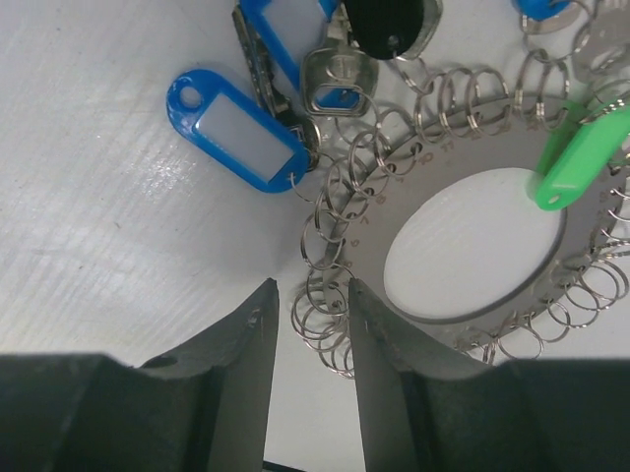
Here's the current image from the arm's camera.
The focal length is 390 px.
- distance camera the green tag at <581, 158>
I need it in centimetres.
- About 14.3 centimetres
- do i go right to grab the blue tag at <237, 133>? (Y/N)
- N
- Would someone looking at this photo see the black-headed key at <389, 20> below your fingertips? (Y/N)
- N
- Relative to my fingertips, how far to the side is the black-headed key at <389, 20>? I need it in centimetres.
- 2.2 centimetres to the right
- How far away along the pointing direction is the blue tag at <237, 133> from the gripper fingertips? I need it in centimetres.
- About 2.0 centimetres
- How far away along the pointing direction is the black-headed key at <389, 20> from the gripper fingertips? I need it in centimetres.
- About 3.5 centimetres
